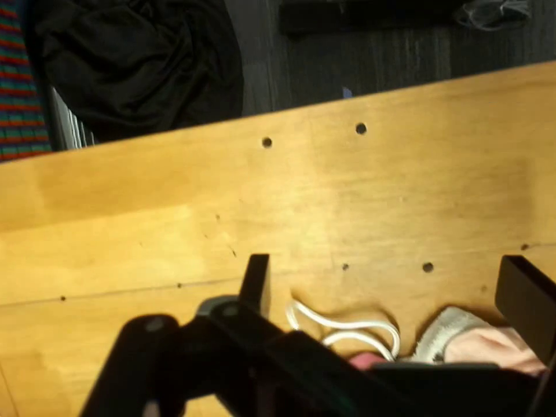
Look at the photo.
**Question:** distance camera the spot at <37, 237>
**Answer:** around 434 mm

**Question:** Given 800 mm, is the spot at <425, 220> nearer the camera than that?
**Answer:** yes

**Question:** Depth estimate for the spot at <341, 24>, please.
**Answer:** around 1101 mm

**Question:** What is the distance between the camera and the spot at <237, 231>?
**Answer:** around 386 mm

